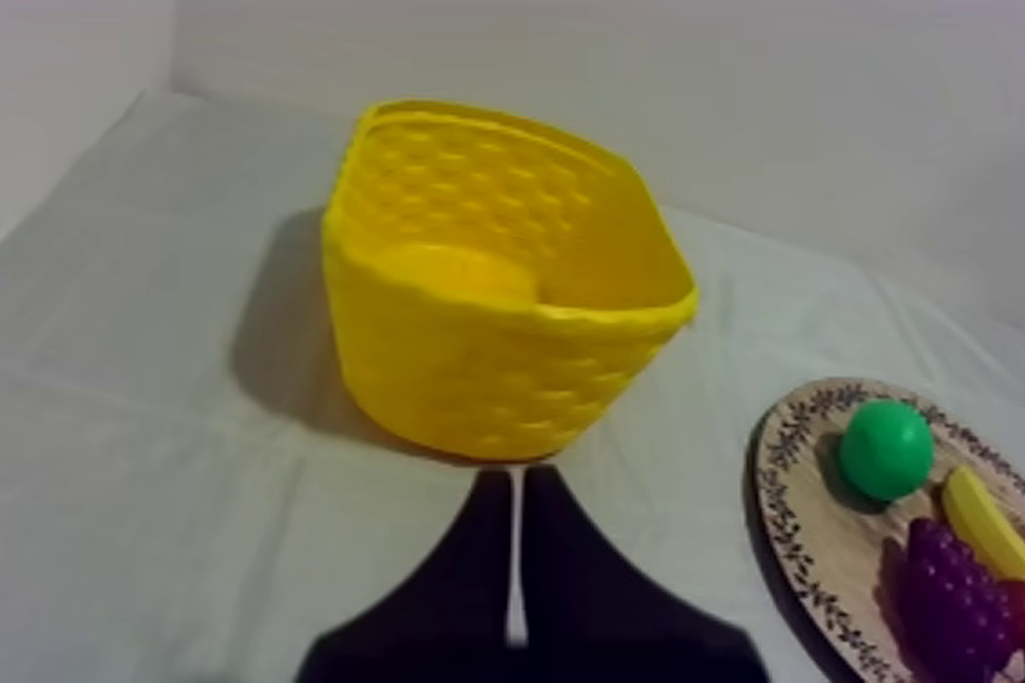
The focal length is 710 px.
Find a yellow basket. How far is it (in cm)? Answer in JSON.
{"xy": [451, 344], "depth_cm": 30.7}
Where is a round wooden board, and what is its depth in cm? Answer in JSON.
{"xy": [836, 536], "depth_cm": 39.0}
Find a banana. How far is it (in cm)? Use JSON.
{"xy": [980, 525], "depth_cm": 38.7}
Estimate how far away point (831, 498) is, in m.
0.416
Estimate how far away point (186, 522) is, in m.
0.297
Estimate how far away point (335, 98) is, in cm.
65.4
